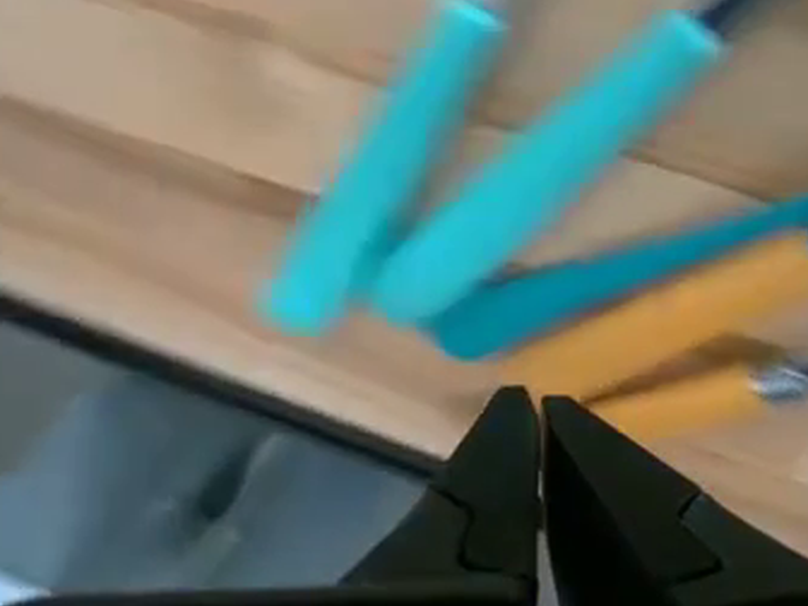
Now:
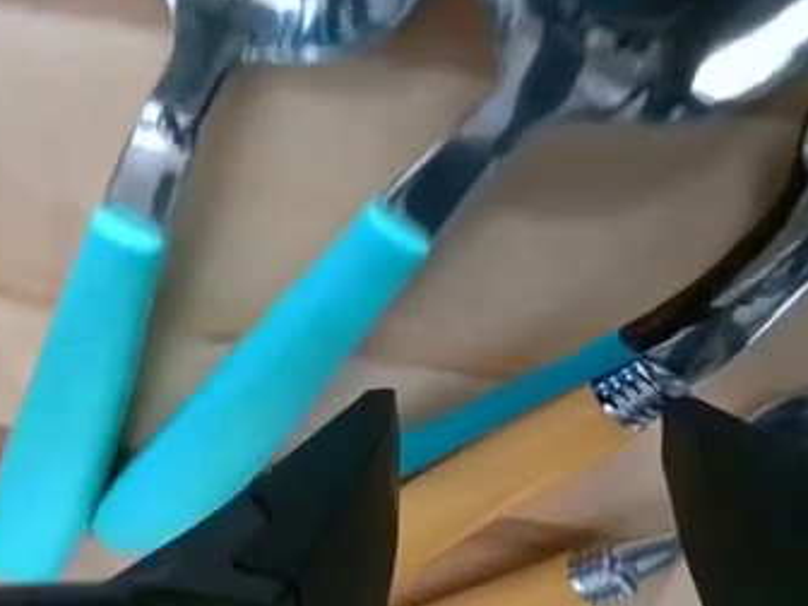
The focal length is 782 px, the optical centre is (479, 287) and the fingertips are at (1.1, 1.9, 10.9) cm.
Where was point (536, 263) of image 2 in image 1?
[798, 79]
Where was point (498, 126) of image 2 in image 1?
out of view
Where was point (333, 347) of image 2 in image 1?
[607, 148]
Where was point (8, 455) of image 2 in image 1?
[307, 221]
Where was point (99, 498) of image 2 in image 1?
[376, 270]
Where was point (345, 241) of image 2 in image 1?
[644, 45]
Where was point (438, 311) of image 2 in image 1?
[704, 122]
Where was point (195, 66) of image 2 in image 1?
out of view
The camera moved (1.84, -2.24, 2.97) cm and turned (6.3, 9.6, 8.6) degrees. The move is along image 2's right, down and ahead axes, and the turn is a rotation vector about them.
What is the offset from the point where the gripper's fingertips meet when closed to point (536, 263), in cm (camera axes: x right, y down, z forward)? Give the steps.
In image 1: (798, 79)
Lens distortion: small
Without the rotation = (798, 79) rotated by (-6.3, -9.6, -8.6) degrees = (623, 144)
Parallax in y = 144 − 263 = -119 px
Pixels from centre = 144 − 287 = -143 px
Depth = (focal length × move down − pixels from centre × move ahead) ÷ parallax = (782 × (-2.24) − (-143) × 2.97) ÷ (-119) = (-1751.68 − (-424.71)) ÷ (-119) = -1326.97 ÷ (-119) = 11.2 cm
Right of the camera = (x − centre x) × depth ÷ focal length = (536 − 479) × 11.2 ÷ 782 = 0.8 cm
Down from the camera = (y − centre y) × depth ÷ focal length = (263 − 287) × 11.2 ÷ 782 = -0.3 cm
From the fingertips = (right, down, depth) − fingertips = (0.8, -0.3, 11.2) − (1.1, 1.9, 10.9) = (-0.3, -2.2, 0.3) cm
Is that point where the fingertips would close? no
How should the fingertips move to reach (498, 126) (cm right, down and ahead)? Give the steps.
In image 1: out of view, so can't triangulate
Estimated depth ≈ 9.1 cm
Right of the camera = (x − centre x) × depth ÷ focal length = (498 − 479) × 9.1 ÷ 782 = 0.2 cm
Down from the camera = (y − centre y) × depth ÷ focal length = (126 − 287) × 9.1 ÷ 782 = -1.9 cm
From the fingertips = (right, down, depth) − fingertips = (0.2, -1.9, 9.1) − (1.1, 1.9, 10.9) = (-0.9, -3.8, -1.8) cm
Is that point where the fingertips would close? no
